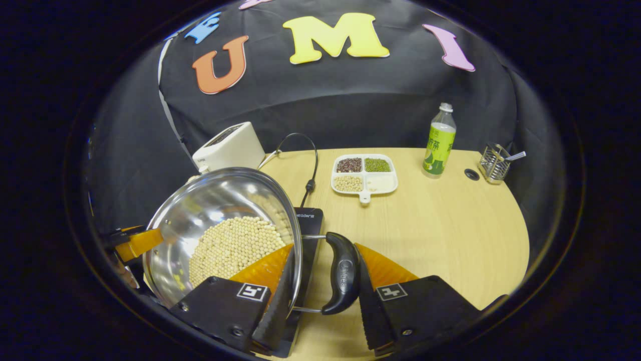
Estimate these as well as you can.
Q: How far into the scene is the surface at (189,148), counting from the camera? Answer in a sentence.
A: I'd say 0.614 m.
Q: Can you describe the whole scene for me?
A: A gripper with orange and black fingers holds the black handle of a metal bowl filled with pale, round, bean-like pieces. On the light wooden table are a white divided dish with dark, green and pale contents, a bottle with a green label, a metal holder and a white boxy object. Behind the table hangs a dark cloth decorated with big colourful letters.
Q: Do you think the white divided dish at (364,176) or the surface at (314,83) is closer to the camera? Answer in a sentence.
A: The white divided dish at (364,176) is nearer.
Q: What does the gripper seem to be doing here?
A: It seems to be holding a metal bowl by its black handle, perhaps to move or pour what's inside.
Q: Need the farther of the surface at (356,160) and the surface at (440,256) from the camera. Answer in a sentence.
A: The surface at (356,160) is further away.
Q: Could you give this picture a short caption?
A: A gripper grasps the handle of a shiny metal bowl on a light wooden table.
